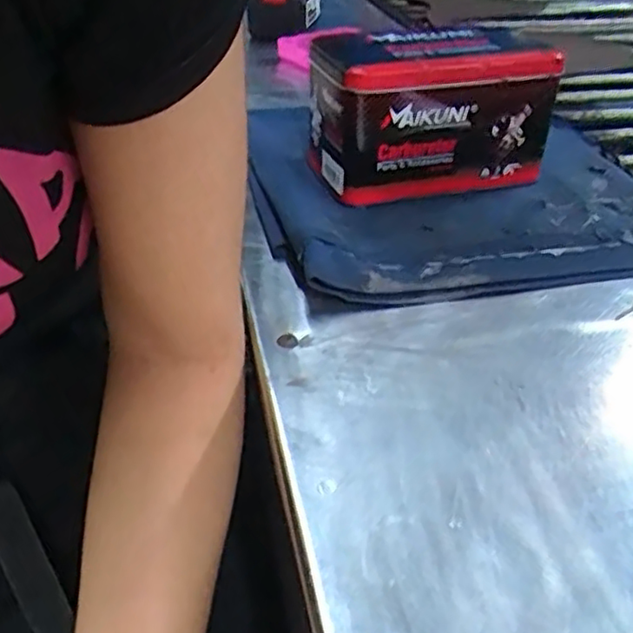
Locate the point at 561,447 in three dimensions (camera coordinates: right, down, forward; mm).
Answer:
(107, 57, 297)

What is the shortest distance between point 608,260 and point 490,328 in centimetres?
11.1

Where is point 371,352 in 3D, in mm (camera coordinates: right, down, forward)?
(28, 19, 349)

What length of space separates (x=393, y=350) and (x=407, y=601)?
141 millimetres

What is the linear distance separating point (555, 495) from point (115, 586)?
0.655ft

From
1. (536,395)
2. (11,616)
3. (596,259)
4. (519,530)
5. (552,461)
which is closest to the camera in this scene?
(519,530)

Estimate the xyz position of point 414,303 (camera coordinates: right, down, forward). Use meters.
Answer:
(0.056, -0.007, 0.383)

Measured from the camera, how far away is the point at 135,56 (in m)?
0.24

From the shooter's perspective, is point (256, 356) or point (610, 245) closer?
point (256, 356)

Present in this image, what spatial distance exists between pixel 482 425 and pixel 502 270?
0.14 meters

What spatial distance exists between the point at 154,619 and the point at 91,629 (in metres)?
0.03

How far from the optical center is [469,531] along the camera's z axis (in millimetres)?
262

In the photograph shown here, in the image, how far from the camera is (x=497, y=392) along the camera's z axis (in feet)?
1.07

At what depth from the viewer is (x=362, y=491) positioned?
10.90 inches

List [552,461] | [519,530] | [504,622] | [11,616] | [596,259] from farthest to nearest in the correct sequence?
[596,259] > [11,616] > [552,461] > [519,530] > [504,622]

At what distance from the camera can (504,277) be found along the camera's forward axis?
411 millimetres

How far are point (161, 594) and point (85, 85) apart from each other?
8.67 inches

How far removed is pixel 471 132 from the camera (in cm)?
46.2

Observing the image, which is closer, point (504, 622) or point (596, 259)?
point (504, 622)

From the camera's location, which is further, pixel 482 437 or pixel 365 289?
pixel 365 289

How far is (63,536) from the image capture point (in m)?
0.38

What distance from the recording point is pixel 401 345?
0.36 meters

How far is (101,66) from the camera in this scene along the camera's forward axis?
9.60 inches
